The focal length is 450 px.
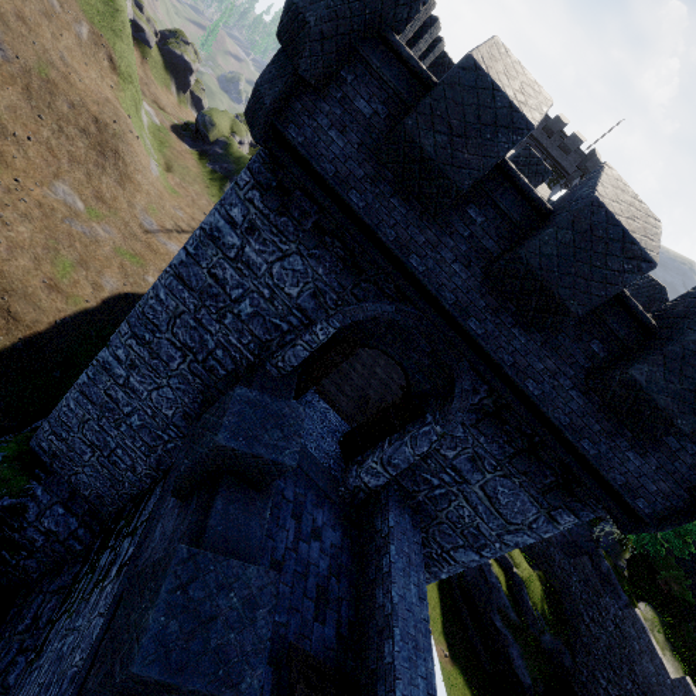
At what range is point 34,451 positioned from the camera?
13.3 meters

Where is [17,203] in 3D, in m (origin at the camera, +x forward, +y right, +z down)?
(20.37, -16.20, -7.12)

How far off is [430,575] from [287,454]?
20.5ft

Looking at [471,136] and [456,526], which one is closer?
[471,136]

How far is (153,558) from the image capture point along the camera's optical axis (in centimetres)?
744

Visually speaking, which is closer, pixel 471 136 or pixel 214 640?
pixel 214 640

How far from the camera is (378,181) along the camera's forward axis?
7332 millimetres

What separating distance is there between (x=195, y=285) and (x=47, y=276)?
14.5m

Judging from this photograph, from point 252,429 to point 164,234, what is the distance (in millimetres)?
24423

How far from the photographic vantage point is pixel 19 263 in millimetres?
18626

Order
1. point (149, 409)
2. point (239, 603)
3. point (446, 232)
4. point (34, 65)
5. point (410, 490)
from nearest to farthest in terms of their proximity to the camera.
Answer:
point (239, 603) → point (446, 232) → point (410, 490) → point (149, 409) → point (34, 65)

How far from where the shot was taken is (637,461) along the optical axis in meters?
8.47

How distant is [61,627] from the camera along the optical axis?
10634 mm

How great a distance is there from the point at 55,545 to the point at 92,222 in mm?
17254

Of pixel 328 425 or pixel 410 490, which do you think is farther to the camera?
pixel 328 425

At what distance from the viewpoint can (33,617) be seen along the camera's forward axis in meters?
12.2

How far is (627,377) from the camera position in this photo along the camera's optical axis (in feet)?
24.2

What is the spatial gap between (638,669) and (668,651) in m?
2.09

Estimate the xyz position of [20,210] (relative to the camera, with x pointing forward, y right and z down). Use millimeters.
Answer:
(20264, -15955, -6727)

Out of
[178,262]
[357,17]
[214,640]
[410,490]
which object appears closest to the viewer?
[214,640]

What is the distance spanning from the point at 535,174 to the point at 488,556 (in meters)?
12.3

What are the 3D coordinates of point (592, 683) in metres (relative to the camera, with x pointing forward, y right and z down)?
(26.15, 12.54, 17.38)

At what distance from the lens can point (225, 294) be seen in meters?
9.43
